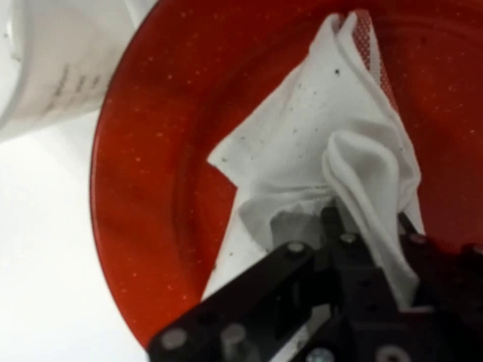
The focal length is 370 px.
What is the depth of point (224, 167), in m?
0.164
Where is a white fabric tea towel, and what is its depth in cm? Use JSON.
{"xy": [319, 147], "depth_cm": 14.9}
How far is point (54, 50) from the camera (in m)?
0.103
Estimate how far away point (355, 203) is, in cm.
13.7
